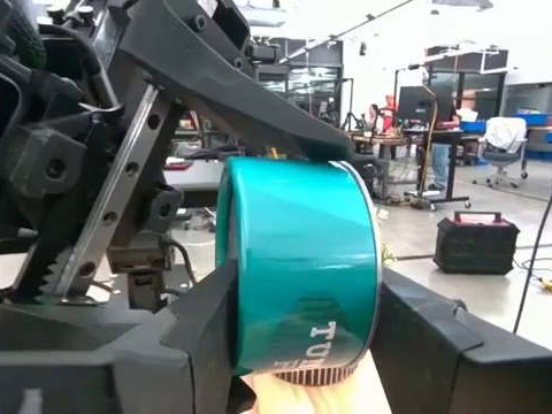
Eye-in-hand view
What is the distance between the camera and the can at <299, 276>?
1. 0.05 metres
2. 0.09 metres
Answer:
2
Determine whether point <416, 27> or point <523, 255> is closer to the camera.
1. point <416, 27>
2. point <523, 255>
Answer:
2
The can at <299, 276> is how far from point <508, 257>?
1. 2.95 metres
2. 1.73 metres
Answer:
1
